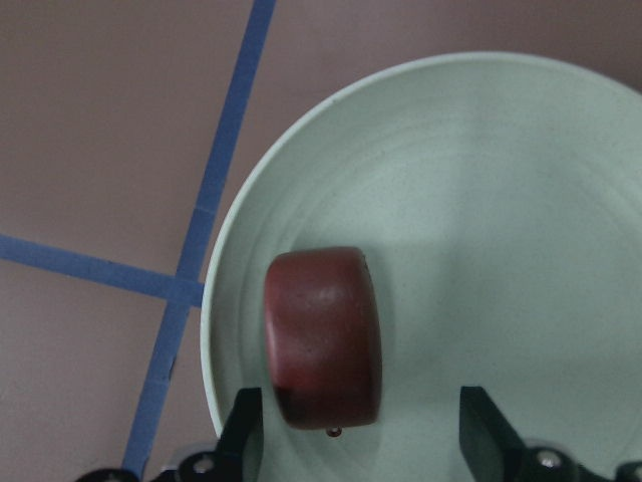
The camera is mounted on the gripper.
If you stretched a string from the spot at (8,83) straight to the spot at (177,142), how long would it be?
8.5 centimeters
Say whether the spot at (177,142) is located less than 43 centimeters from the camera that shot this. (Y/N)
Y
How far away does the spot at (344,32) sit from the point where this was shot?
20.4 centimeters
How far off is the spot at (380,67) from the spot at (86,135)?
13.2 centimeters
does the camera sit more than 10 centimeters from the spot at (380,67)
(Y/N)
Y
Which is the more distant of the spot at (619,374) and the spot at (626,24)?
the spot at (626,24)
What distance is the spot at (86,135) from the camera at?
20.3 centimeters
